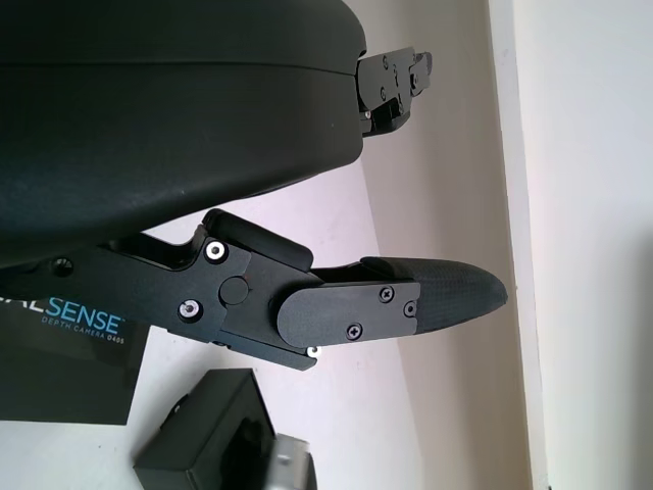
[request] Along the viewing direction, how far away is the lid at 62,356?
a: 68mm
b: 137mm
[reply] b
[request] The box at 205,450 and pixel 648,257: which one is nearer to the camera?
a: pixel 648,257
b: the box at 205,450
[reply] b
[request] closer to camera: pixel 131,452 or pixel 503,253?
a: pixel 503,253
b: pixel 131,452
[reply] b
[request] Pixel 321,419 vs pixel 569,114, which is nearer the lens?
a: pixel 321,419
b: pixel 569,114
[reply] a
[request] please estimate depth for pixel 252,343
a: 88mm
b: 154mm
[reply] a
